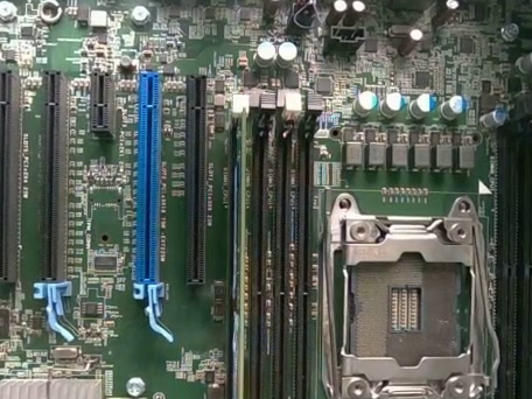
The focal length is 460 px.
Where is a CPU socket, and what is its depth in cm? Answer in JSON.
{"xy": [404, 296], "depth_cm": 21.2}
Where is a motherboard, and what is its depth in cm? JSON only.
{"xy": [292, 205], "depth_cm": 20.8}
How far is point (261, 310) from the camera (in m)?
0.21
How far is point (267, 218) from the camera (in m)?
0.21
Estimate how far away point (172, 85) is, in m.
0.21
